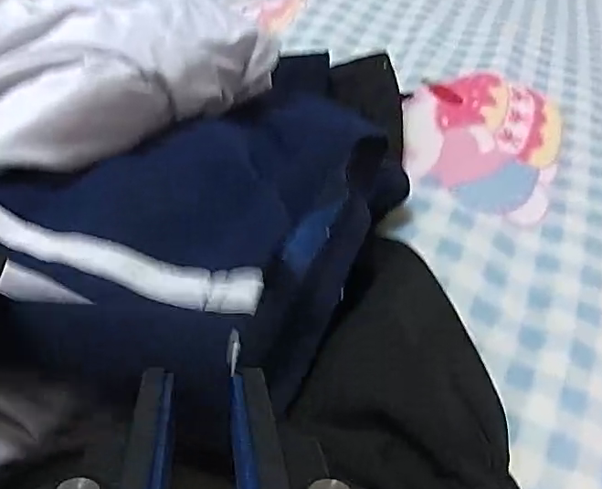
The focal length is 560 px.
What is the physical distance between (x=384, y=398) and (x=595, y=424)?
0.375 ft

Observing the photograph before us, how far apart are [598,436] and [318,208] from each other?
0.525 ft

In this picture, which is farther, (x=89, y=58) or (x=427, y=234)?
(x=427, y=234)

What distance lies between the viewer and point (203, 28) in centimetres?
24.5

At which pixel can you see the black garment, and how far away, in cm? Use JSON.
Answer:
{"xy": [392, 378], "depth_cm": 19.3}

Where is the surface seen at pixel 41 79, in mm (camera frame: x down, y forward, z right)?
(-67, 201, -101)

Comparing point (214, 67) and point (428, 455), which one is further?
point (214, 67)

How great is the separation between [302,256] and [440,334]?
3.12 inches

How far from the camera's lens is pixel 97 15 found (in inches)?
9.03

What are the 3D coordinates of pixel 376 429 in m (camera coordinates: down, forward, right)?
(0.060, 0.179, 0.027)

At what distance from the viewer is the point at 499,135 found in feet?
1.309

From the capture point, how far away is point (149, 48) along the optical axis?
22.2 centimetres

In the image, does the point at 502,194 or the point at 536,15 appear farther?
the point at 536,15

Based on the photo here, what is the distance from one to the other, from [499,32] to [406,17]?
0.103 meters

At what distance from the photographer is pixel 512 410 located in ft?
0.753

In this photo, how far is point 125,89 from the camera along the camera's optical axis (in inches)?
8.16

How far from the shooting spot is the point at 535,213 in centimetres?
33.1

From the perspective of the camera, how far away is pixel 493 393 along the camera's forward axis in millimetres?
217
